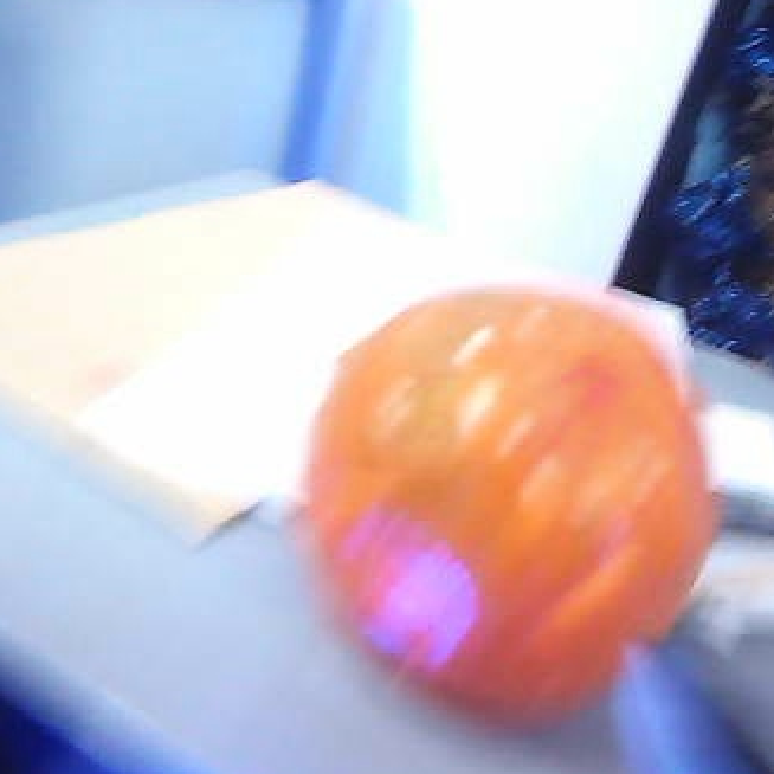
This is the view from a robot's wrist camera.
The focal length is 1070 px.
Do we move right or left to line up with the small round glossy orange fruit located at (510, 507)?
right
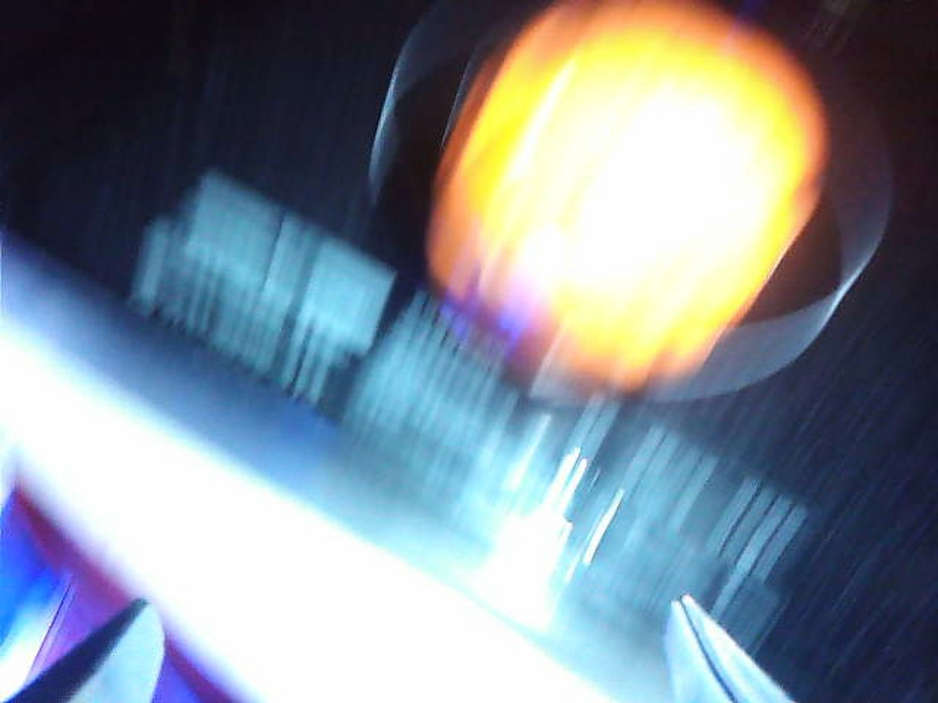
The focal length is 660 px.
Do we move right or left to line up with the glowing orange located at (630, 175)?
right
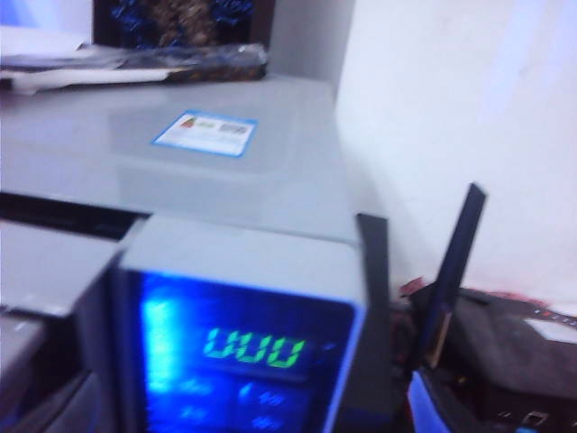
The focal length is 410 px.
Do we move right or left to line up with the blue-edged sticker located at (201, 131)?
left
